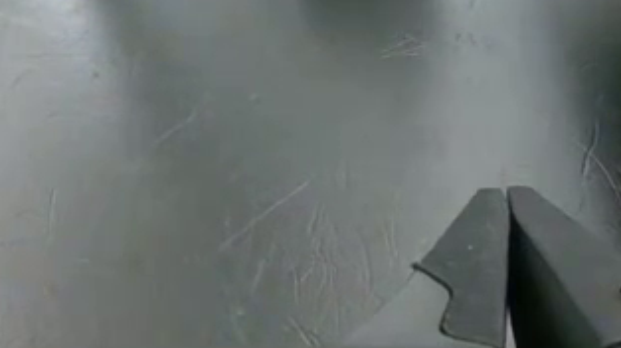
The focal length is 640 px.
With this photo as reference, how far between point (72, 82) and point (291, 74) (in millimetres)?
127

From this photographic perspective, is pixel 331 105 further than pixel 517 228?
Yes

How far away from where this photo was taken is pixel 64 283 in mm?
308

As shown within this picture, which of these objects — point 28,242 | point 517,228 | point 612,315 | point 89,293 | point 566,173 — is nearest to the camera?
point 612,315

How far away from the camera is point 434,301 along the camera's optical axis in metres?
0.066

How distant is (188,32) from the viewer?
0.396 meters

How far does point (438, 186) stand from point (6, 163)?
0.725 feet

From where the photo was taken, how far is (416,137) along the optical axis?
12.21 inches

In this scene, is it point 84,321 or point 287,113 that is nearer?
point 84,321

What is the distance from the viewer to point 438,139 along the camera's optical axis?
306mm

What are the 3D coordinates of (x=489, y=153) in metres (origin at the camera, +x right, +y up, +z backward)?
(0.085, 0.009, -0.294)

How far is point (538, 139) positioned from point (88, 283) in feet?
0.692

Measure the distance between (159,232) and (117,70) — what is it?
12.1 cm

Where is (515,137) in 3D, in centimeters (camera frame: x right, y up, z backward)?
(9.8, 1.7, -29.6)

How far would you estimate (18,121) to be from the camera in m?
0.379

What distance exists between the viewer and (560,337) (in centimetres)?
6.8

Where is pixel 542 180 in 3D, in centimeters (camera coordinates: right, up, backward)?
(10.5, -0.4, -27.8)

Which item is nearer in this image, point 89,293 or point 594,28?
point 89,293

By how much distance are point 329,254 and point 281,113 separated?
8.9 centimetres

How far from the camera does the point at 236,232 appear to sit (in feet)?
0.993

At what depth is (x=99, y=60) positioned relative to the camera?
397mm

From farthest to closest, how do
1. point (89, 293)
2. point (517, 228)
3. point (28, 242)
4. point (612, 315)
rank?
point (28, 242), point (89, 293), point (517, 228), point (612, 315)

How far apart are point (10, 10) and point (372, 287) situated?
318 millimetres
